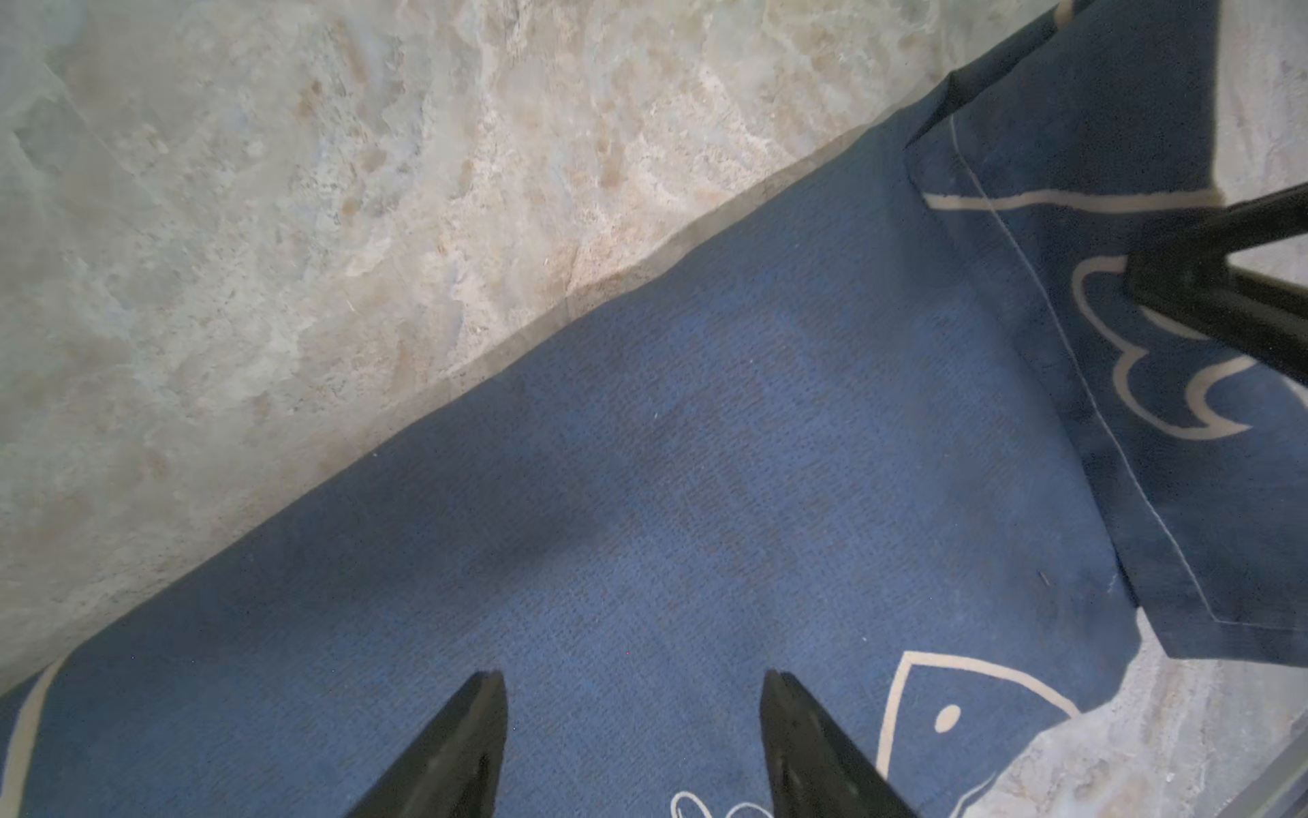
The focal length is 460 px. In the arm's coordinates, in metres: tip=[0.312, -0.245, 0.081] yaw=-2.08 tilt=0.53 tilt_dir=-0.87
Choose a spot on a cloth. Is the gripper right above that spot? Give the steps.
Cloth: pixel (824, 464)
Where the gripper would land: (605, 586)
Gap right in the picture ≈ 0.075 m
Gap up in the picture ≈ 0.037 m
Picture right, in the arm's axes = (cos(yaw), sin(yaw)) = (cos(-2.08), sin(-2.08)) = (-0.487, -0.873)
Picture up, in the arm's axes = (-sin(yaw), cos(yaw)) = (0.873, -0.487)
Move = gap right × picture right + gap up × picture up = 0.075 × (-0.487, -0.873) + 0.037 × (0.873, -0.487) = (-0.004, -0.083) m
Goal = tip + move = (0.312, -0.245) + (-0.004, -0.083) = (0.308, -0.328) m
Distance to move = √((-0.004)² + (-0.083)²) = 0.083 m
Lined up (within 0.02 m)? 0.083 ≥ 0.02, so no
